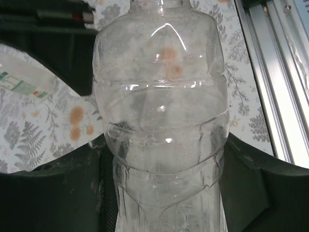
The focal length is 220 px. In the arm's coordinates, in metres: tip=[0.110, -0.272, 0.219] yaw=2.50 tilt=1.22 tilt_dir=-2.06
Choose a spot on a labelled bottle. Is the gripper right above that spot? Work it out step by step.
Labelled bottle: pixel (17, 80)
Where the gripper would land: (170, 127)
Offset right in the picture ≈ -0.395 m
Offset up in the picture ≈ 0.147 m
Picture right, in the arm's axes = (cos(yaw), sin(yaw)) = (cos(2.50), sin(2.50)) = (-0.801, 0.598)
Picture up, in the arm's axes = (-sin(yaw), cos(yaw)) = (-0.598, -0.801)
Move = offset right · picture right + offset up · picture up = -0.395 · (-0.801, 0.598) + 0.147 · (-0.598, -0.801) = (0.228, -0.354) m
Goal = tip + move = (0.110, -0.272) + (0.228, -0.354) = (0.338, -0.626) m
Distance to move = √(0.228² + (-0.354)²) = 0.421 m
Lined up (within 0.02 m)? 0.421 ≥ 0.02, so no
